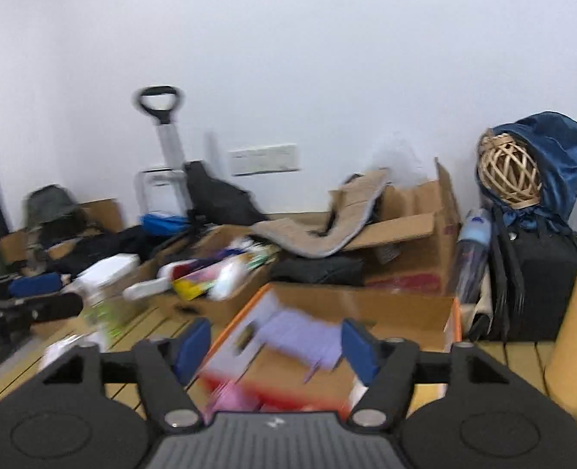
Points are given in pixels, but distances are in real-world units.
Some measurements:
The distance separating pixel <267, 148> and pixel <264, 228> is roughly 428 mm.
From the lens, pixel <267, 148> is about 1067 mm away.
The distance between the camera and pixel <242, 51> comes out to 949 mm.
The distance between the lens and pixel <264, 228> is 744 mm.
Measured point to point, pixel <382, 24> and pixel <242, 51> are 468 mm apart.
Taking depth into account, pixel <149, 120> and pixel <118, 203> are 488 mm apart.
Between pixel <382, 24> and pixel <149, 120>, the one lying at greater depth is pixel <149, 120>.
